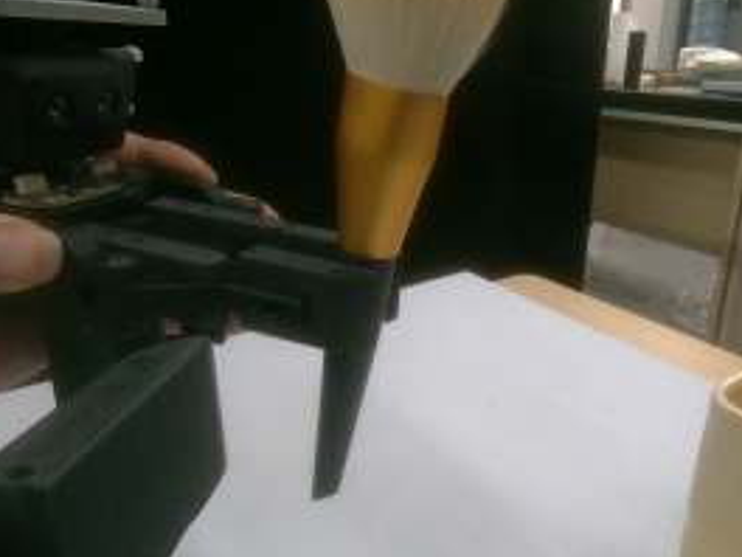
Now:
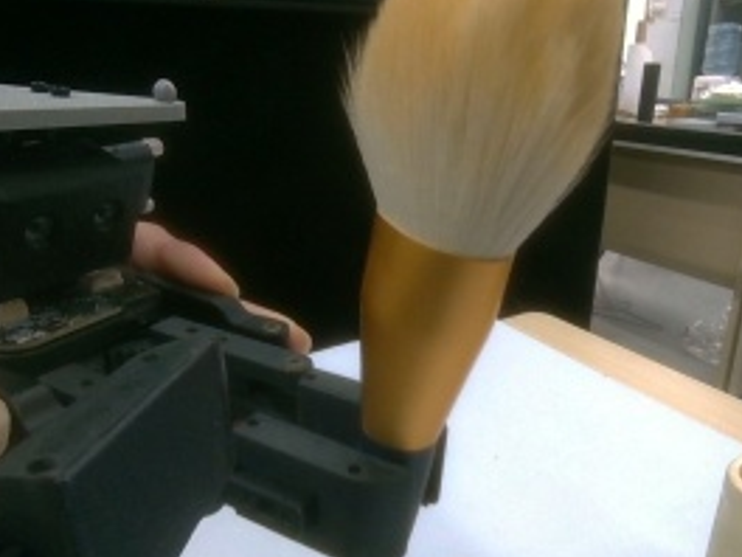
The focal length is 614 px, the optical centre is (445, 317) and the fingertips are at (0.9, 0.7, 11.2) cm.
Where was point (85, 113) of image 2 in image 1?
[90, 10]
